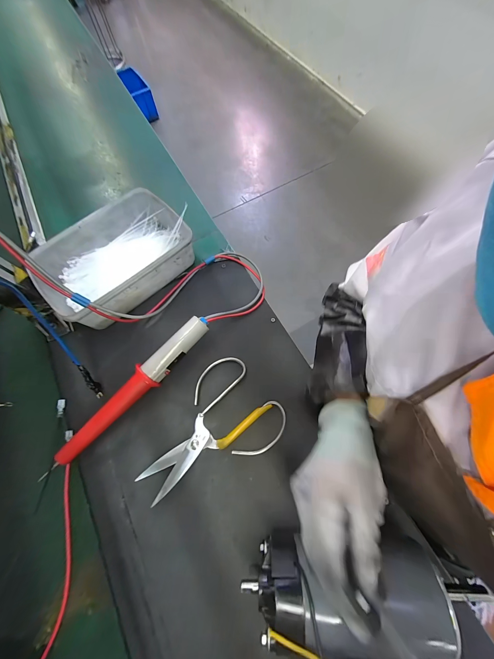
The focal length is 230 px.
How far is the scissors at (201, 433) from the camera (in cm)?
31.5
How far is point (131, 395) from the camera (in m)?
0.309
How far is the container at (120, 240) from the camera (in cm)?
38.7
